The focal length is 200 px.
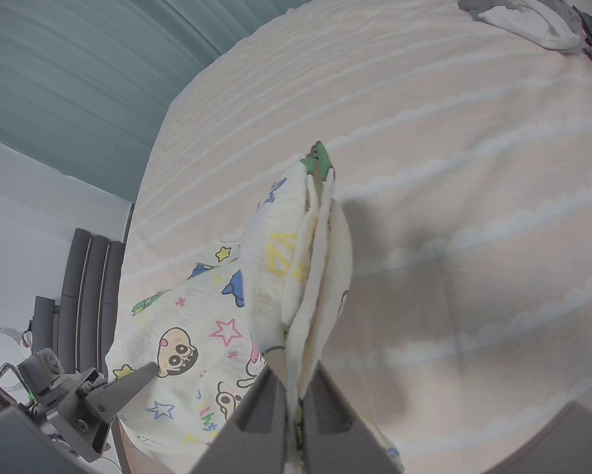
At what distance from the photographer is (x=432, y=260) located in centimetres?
14.6

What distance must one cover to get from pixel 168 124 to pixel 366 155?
907 millimetres

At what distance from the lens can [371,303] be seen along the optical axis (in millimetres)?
158

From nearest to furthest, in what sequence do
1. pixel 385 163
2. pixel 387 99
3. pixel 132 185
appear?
pixel 385 163
pixel 387 99
pixel 132 185

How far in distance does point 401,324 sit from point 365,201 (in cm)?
11.5

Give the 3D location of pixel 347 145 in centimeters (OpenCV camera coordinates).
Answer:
(6.0, -10.6, 22.3)

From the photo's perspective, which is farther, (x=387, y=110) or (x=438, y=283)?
(x=387, y=110)

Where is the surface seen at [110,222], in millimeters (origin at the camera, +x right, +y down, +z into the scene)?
(-1781, -171, 1501)

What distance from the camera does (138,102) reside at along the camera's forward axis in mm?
1013

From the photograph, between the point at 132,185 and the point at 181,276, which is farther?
the point at 132,185

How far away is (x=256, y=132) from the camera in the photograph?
0.32 m

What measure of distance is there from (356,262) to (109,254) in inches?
83.77

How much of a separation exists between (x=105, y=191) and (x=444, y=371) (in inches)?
99.59

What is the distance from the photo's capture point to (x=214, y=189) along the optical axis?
32.7 centimetres

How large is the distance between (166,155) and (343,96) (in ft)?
1.91

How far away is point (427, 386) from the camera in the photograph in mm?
114

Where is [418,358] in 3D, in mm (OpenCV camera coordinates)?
(96, 91, 126)

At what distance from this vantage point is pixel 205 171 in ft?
1.21

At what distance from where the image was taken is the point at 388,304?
15.1cm

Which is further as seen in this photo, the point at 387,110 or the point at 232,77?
the point at 232,77

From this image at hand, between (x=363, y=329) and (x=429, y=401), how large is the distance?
0.08m

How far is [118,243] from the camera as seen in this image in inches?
59.35

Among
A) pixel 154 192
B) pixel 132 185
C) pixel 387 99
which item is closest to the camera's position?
pixel 387 99
